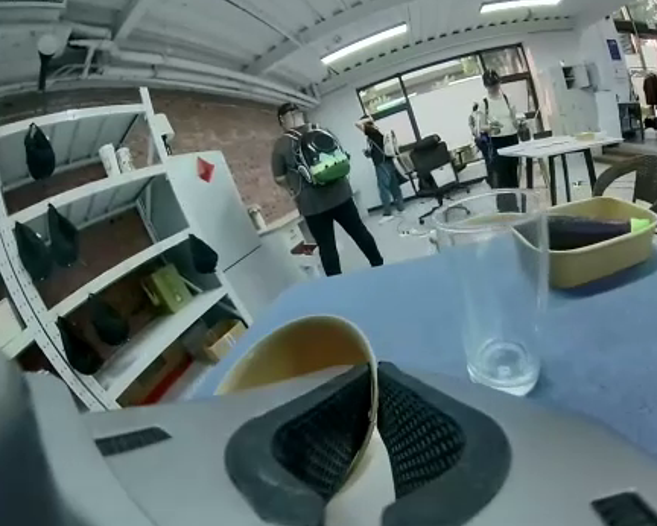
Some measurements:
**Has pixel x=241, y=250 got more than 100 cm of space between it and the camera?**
Yes

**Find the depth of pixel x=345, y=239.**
355 cm.

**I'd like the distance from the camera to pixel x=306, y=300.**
Estimated at 43 cm.

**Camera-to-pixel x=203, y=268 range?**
Maybe 139 cm.

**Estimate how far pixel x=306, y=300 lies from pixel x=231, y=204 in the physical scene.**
Just about 158 cm.

